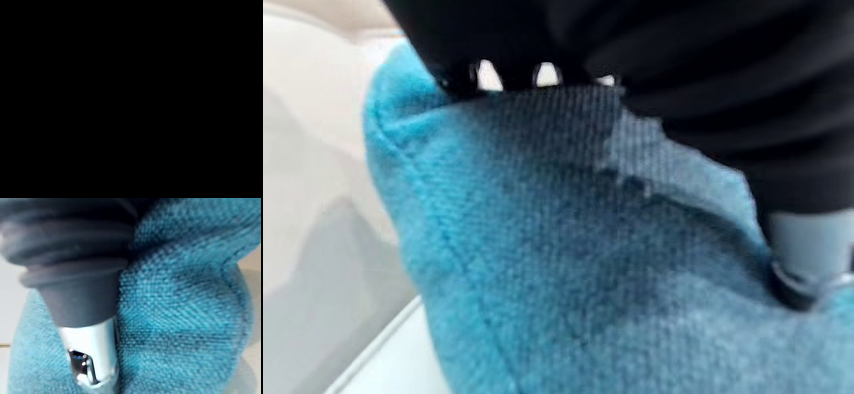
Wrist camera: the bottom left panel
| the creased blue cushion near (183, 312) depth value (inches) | 3.2 |
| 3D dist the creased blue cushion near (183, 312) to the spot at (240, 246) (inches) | 2.4 |
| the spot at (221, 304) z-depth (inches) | 3.2 |
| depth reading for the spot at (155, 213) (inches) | 3.0 |
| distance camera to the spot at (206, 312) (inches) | 3.2 |
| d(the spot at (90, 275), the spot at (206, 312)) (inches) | 3.0 |
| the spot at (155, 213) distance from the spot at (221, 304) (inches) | 2.9 |
